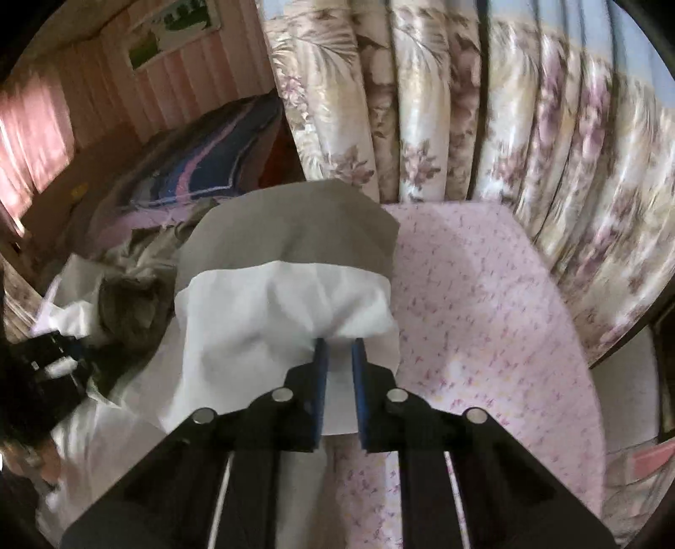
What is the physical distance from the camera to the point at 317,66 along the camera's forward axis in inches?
6.38

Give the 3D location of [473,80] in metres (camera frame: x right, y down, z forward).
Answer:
(0.136, -0.203, 0.178)

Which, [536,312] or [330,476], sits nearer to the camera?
[330,476]

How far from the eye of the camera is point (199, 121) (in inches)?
75.18

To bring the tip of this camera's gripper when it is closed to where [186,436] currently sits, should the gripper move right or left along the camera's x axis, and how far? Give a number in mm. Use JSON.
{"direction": "left", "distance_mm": 45}

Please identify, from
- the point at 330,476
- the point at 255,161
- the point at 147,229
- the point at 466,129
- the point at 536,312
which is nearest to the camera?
the point at 330,476

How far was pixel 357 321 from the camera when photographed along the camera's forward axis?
124 millimetres

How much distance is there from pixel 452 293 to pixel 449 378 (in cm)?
7.4

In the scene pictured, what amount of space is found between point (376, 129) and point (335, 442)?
27.4cm

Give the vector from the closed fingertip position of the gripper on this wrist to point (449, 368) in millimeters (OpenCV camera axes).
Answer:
(78, 28, 38)

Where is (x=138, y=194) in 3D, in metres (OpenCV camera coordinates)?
(-1.120, -0.467, 1.057)

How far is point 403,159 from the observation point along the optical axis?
0.251 meters

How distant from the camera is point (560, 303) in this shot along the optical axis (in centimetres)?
17.5

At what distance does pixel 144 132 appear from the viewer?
2.328m

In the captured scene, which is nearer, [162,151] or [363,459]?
[363,459]

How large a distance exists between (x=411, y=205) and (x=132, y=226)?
59.96 inches

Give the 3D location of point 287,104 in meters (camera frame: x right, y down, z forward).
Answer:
(-0.063, -0.213, 0.261)

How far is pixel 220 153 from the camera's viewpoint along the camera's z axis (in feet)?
3.665

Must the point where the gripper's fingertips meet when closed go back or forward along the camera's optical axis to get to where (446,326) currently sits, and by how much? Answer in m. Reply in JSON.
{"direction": "forward", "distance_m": 0.058}

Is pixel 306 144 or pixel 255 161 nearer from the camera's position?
pixel 306 144

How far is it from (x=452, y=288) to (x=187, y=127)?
2722 mm

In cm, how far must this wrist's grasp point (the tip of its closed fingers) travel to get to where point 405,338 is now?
7.6

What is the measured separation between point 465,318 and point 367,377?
0.441 ft

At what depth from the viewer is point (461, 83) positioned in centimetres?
18.1

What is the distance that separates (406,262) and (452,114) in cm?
16.4

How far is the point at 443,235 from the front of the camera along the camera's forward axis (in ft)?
0.805

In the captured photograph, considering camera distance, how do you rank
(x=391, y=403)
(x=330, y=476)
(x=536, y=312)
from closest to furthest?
(x=391, y=403) → (x=330, y=476) → (x=536, y=312)
